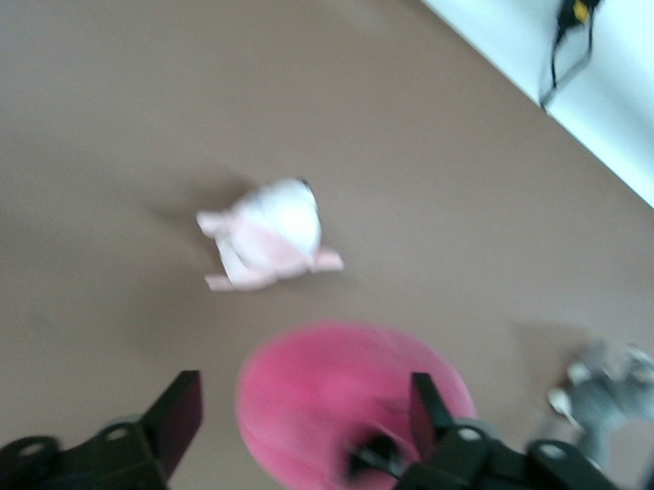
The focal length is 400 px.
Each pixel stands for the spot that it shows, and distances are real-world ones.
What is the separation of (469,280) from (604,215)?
34.3 centimetres

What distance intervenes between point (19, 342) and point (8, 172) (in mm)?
213

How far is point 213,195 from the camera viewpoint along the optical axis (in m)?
0.549

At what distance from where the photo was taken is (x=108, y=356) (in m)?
0.533

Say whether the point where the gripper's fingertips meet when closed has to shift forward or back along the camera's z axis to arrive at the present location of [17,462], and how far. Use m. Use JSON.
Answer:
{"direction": "back", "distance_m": 0.069}

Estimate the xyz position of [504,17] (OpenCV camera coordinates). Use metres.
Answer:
(0.279, -0.372, 0.630)

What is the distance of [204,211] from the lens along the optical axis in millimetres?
548

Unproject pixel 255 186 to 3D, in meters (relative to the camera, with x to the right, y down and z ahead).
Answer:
(-0.106, -0.090, 0.567)

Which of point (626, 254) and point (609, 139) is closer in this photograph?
point (609, 139)

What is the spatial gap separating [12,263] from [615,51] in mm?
945

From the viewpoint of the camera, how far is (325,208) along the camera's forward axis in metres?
0.605

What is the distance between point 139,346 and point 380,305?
368 mm

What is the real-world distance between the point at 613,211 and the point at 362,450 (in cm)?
87.9

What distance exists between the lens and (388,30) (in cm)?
59.8

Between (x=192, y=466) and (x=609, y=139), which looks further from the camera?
(x=609, y=139)

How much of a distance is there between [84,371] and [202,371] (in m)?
0.153

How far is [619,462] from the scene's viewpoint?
933 millimetres

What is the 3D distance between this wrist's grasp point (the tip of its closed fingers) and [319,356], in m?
0.020

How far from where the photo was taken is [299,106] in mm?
571

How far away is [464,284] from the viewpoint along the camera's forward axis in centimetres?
70.9

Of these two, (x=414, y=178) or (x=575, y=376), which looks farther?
(x=575, y=376)

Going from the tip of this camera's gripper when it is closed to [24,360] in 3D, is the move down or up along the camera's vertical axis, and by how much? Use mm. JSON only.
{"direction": "down", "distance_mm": 80}

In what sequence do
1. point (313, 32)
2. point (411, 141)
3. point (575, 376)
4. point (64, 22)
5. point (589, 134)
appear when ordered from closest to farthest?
point (64, 22) → point (313, 32) → point (411, 141) → point (589, 134) → point (575, 376)

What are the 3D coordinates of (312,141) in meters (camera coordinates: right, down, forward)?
(-0.027, -0.159, 0.584)

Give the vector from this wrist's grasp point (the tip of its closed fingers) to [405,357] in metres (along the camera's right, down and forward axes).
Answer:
(0.043, -0.015, 0.008)

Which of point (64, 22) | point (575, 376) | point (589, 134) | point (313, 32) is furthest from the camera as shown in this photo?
point (575, 376)

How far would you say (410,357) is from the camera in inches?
6.82
